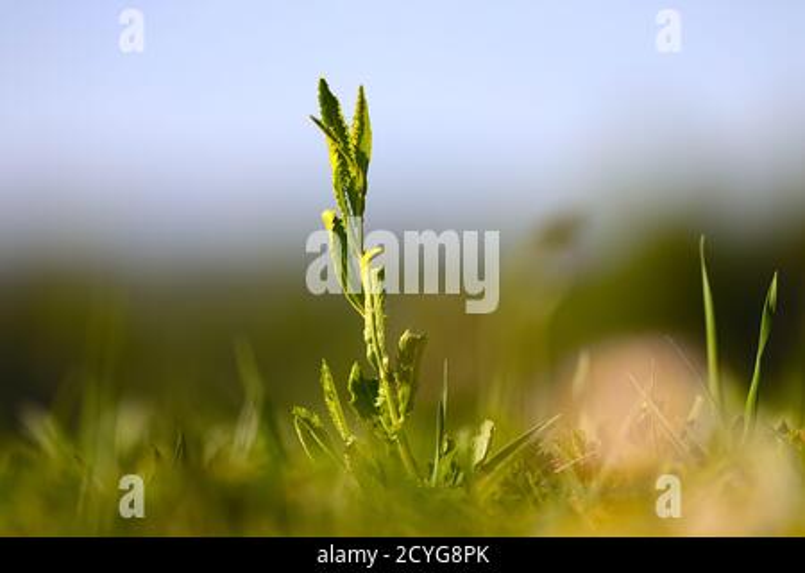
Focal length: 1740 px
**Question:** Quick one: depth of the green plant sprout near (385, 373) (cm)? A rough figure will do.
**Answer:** 56 cm

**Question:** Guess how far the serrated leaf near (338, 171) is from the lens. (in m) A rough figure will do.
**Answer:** 0.57 m

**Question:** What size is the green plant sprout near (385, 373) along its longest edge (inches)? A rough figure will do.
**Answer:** 5 in

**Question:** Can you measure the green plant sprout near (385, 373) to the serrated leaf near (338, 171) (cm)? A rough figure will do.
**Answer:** 7 cm

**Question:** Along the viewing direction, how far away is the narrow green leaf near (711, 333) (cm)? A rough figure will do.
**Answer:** 56 cm

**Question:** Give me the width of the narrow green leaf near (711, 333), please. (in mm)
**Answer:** 4 mm

